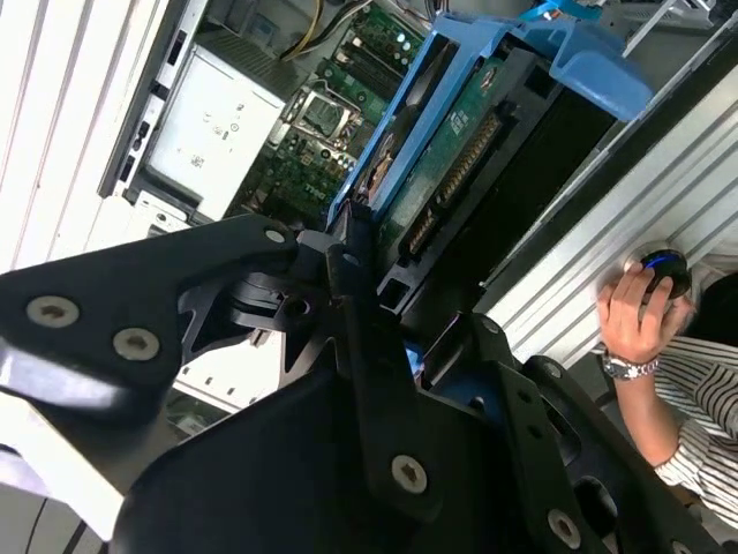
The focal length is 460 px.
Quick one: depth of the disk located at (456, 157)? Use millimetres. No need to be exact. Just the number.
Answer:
118
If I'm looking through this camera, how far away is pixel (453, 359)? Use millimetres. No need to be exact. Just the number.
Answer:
124
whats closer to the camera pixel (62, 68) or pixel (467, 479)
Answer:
pixel (467, 479)
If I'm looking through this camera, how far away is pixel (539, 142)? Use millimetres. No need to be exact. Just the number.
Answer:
109
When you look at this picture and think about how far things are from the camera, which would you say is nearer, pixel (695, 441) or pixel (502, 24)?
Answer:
pixel (502, 24)
